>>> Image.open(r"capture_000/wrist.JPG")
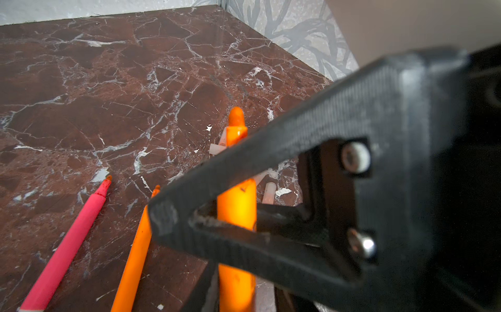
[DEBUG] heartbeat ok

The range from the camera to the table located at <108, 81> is 31cm.
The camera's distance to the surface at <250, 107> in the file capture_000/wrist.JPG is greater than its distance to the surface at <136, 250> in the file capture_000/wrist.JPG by 19cm.
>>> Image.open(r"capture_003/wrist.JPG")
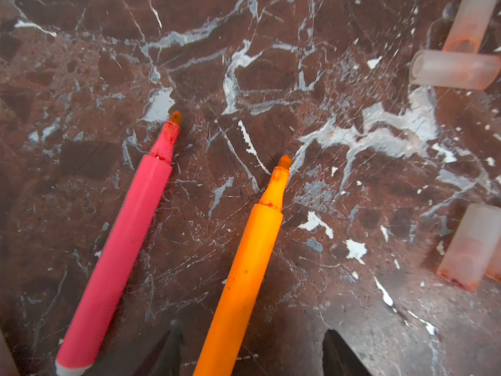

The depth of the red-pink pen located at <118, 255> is 12cm.
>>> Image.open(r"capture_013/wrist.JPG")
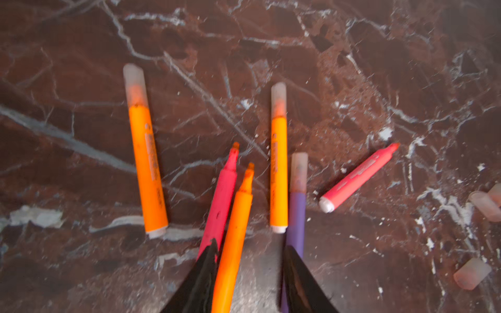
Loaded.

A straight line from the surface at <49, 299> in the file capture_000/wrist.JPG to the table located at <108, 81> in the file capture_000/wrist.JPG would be 29cm long.
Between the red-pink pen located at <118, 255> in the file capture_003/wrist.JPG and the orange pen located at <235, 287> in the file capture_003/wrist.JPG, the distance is 6cm.
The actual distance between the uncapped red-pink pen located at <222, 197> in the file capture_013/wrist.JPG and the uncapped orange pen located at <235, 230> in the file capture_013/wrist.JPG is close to 3cm.
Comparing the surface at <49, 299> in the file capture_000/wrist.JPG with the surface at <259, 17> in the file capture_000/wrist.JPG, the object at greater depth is the surface at <259, 17> in the file capture_000/wrist.JPG.
